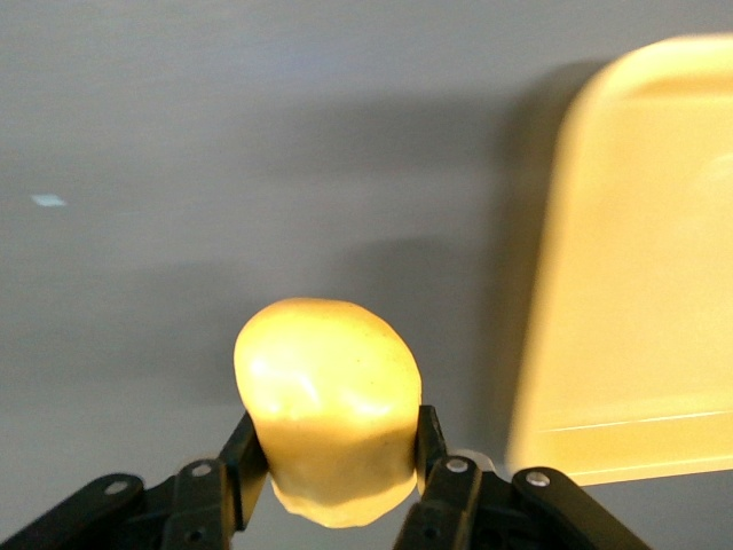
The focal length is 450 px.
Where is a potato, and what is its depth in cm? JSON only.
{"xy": [329, 383], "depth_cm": 12.8}
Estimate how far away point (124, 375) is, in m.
0.254
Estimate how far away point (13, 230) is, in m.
0.210
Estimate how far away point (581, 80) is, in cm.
20.3
